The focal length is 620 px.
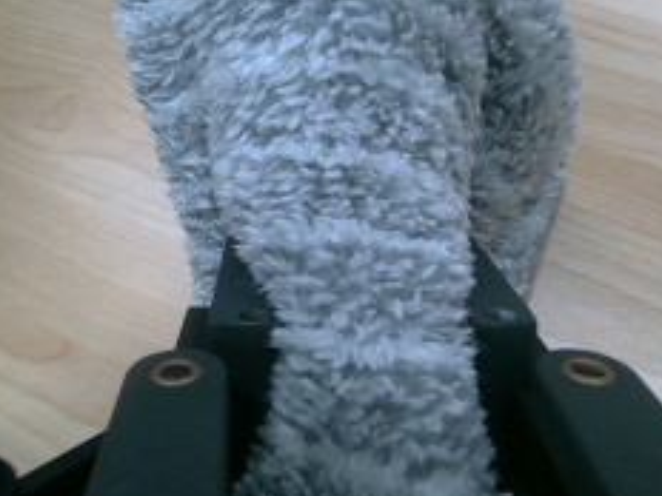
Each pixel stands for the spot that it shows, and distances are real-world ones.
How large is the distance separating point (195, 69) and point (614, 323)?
0.103 meters

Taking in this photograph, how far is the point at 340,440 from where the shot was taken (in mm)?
74

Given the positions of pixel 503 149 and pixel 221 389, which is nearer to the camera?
pixel 221 389

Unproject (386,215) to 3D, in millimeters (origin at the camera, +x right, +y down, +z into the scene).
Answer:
(7, -4, 78)

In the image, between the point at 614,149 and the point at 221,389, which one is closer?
the point at 221,389

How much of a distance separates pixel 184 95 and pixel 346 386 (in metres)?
0.047

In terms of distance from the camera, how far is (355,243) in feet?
0.253

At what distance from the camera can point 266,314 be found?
3.08 inches

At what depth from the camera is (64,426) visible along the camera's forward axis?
0.489 ft

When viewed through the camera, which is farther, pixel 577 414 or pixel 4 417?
pixel 4 417

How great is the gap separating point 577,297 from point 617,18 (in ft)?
0.249

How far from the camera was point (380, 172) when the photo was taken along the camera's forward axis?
0.078m

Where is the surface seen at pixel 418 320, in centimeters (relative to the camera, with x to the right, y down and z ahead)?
(1.1, 0.9, 7.7)

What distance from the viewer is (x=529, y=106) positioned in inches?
3.61

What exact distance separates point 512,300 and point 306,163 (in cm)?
3.2

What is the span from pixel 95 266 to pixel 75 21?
0.284ft

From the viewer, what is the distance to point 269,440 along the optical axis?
7.7 cm

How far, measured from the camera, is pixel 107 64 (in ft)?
0.609

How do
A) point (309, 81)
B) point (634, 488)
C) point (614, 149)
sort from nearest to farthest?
point (634, 488)
point (309, 81)
point (614, 149)

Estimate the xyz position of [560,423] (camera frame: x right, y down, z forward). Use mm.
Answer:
(24, 18, 66)

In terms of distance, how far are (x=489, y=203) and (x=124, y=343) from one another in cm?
9.8

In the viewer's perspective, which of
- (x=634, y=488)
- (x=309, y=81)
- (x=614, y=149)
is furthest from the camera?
(x=614, y=149)

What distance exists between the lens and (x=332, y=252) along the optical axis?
0.253 feet
